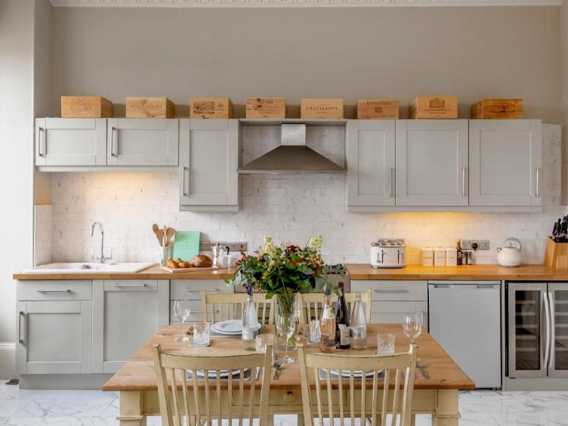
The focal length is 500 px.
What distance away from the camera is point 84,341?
13.4 ft

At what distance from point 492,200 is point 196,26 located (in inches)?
123

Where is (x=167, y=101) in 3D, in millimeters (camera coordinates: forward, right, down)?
(4338, -1023, -978)

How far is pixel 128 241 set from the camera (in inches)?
186

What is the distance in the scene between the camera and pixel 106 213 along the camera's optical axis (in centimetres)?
470

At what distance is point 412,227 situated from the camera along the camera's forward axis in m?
4.65

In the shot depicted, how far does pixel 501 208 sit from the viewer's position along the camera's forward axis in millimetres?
4293

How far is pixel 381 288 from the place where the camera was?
13.4ft

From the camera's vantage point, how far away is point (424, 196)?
4.30 m

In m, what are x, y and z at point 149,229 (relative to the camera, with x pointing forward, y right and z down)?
(4.72, -1.27, 0.15)

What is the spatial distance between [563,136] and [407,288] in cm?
209

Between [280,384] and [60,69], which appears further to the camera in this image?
[60,69]

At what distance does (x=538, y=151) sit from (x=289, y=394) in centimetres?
334

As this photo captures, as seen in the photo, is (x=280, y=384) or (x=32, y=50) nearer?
(x=280, y=384)

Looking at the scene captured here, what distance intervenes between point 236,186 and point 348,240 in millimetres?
1192

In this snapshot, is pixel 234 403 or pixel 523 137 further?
pixel 523 137

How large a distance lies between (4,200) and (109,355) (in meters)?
1.62

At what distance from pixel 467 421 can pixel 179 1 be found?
427 centimetres

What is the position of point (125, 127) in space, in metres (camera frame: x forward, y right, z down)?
(4.29, -1.37, -0.74)

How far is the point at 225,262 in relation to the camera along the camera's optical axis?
4468mm

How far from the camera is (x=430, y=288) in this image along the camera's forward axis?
160 inches
